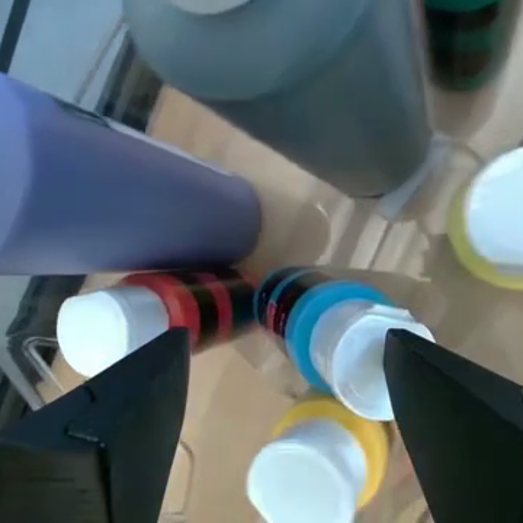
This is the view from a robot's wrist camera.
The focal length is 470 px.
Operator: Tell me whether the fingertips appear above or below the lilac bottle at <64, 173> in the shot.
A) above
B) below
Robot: B)
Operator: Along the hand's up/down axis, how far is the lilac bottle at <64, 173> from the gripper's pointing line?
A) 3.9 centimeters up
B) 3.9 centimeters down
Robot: A)
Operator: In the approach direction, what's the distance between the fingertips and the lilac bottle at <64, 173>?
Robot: 1.2 centimeters
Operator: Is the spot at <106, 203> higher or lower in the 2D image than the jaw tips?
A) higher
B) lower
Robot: A)
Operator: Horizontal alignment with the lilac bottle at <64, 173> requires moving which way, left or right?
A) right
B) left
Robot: B)
